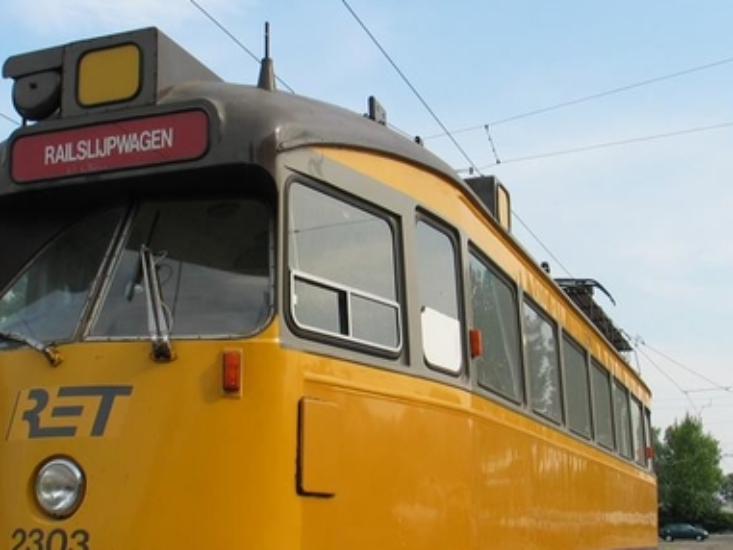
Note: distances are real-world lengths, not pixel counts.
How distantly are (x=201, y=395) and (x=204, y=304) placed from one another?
0.46m

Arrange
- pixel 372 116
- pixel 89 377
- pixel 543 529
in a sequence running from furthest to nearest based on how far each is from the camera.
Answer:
1. pixel 543 529
2. pixel 372 116
3. pixel 89 377

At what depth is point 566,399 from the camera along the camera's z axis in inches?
379

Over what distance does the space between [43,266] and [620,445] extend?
9142 mm

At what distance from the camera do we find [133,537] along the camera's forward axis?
185 inches

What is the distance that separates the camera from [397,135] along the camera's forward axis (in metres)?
6.32

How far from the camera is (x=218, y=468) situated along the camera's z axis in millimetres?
4756

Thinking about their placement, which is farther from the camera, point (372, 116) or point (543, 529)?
point (543, 529)

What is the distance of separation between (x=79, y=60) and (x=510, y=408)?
359cm

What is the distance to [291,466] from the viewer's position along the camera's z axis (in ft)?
16.0

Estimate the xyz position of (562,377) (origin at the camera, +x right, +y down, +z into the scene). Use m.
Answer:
(1.70, 0.89, 9.56)

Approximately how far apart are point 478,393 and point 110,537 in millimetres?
2621

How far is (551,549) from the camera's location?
8199 millimetres

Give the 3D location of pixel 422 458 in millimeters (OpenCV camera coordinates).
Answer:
(292, 961, 5724)

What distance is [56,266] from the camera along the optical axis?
551 centimetres

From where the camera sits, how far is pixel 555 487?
337 inches

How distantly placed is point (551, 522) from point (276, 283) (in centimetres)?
408

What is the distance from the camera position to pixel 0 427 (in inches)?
201

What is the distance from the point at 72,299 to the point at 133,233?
439 millimetres

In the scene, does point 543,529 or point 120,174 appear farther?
point 543,529

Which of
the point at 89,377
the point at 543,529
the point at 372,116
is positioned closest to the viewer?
the point at 89,377

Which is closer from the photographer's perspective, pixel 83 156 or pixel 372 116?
pixel 83 156

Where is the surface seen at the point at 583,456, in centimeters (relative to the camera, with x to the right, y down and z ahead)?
(199, 167, 1011)
